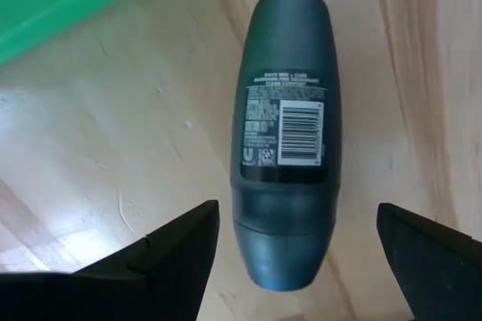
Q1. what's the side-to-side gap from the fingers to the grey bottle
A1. Left: 7 millimetres.

